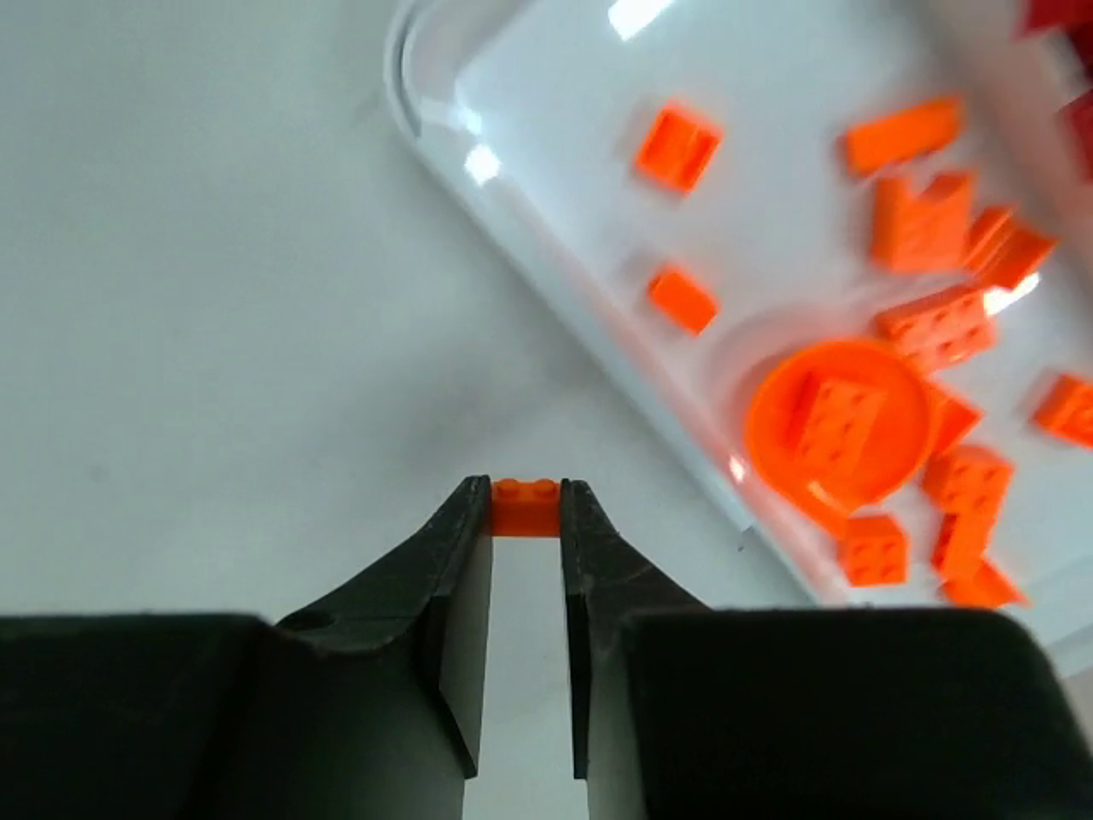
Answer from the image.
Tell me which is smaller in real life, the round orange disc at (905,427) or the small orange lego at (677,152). small orange lego
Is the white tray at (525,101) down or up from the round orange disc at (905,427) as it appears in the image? up
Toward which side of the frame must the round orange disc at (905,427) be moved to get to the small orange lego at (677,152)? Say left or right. left
